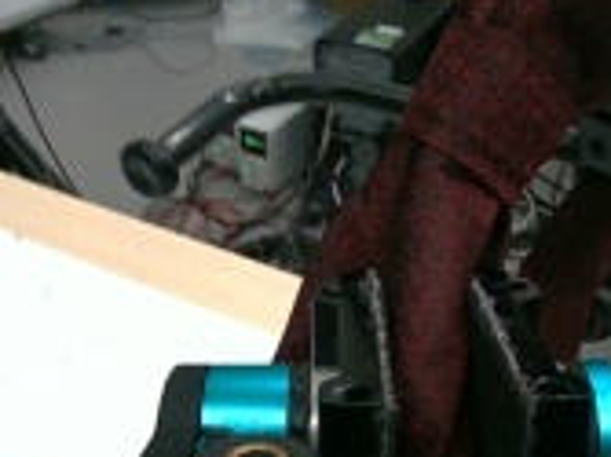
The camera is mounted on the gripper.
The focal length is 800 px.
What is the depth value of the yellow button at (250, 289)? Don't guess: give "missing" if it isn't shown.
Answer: missing
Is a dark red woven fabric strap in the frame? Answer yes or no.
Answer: Yes
